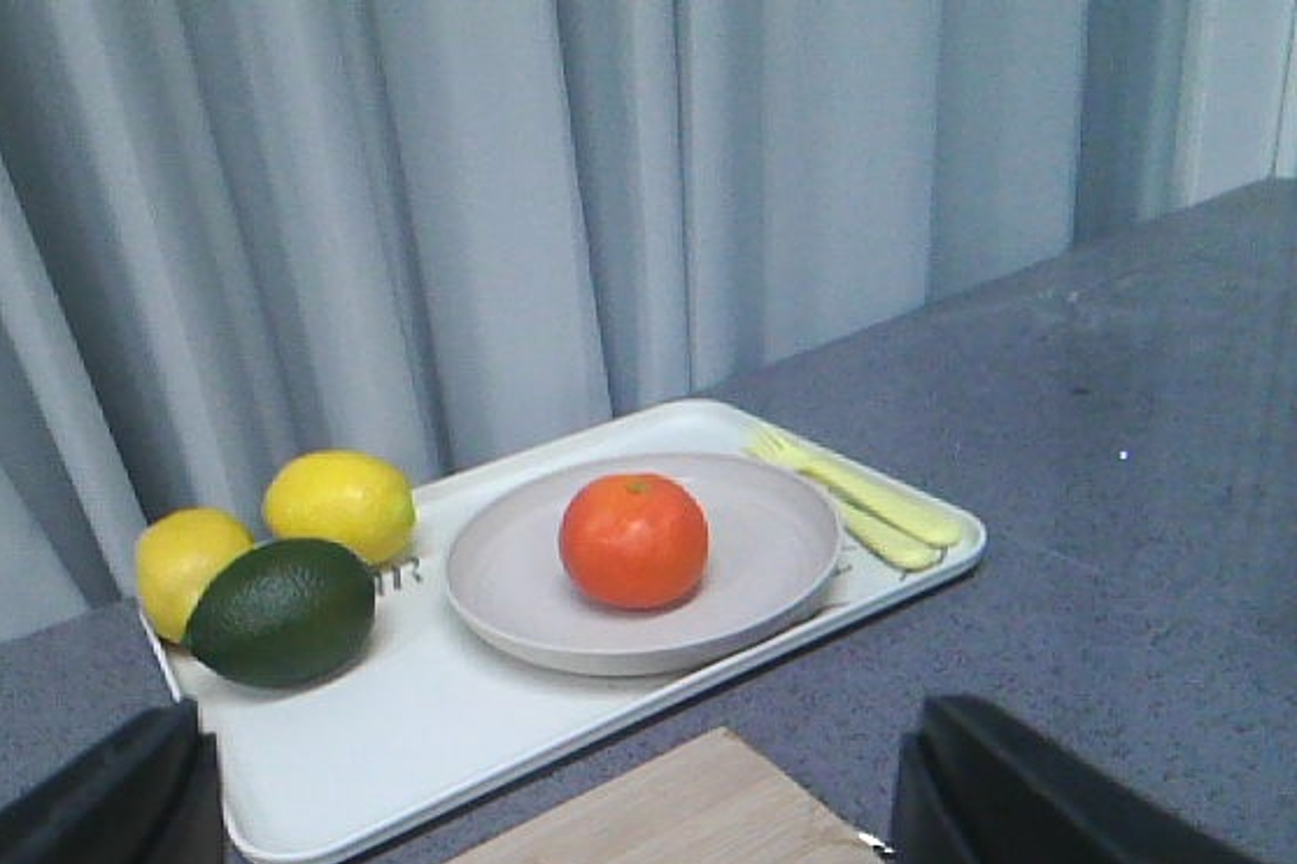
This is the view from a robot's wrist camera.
To place the plate at column 771, row 522 at the tray at column 336, row 767, the robot would have to move it horizontally to the left in the image.
the on-screen vertical direction for getting the tray at column 336, row 767 to the plate at column 771, row 522 is up
If the tray at column 336, row 767 were picked up and set down at the orange at column 632, row 536, it would have traveled across the image to the right.
Considering only the image's vertical axis, the way the tray at column 336, row 767 lies from the orange at column 632, row 536 is down.
